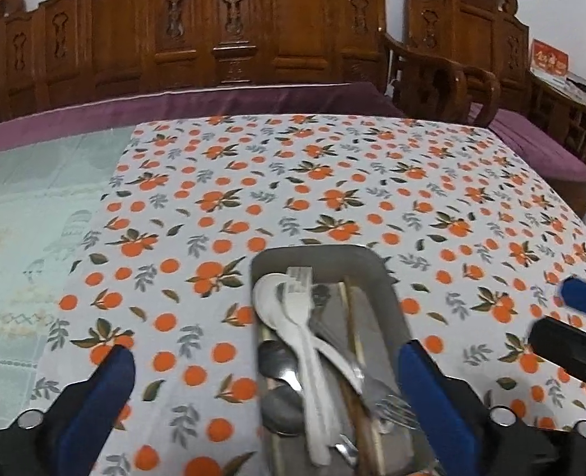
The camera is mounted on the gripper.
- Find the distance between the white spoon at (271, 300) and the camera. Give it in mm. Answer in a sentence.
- Relative to the camera, the white spoon at (271, 300) sits at a depth of 300 millimeters.
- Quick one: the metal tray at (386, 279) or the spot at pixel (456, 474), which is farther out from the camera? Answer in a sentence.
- For the spot at pixel (456, 474) versus the metal tray at (386, 279), the deeper object is the metal tray at (386, 279).
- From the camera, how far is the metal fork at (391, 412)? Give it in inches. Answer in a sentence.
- Relative to the camera, the metal fork at (391, 412) sits at a depth of 9 inches.
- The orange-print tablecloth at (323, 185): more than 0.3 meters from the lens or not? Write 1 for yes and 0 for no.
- 1
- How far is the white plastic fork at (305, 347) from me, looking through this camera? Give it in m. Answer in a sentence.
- From where the picture was taken, the white plastic fork at (305, 347) is about 0.27 meters away.
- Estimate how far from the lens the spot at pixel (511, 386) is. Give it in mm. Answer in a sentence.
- The z-distance from the camera to the spot at pixel (511, 386) is 266 millimeters.
